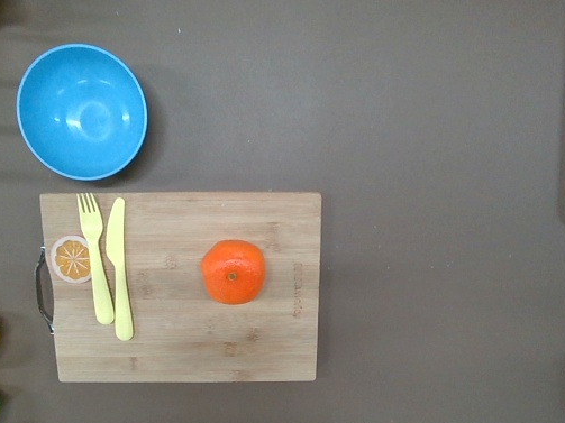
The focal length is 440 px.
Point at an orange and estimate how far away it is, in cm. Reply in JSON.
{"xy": [235, 264], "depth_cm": 46.6}
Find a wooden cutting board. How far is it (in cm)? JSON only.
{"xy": [192, 337], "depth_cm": 54.1}
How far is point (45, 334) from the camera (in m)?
0.546
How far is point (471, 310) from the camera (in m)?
0.550
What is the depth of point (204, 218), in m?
0.511
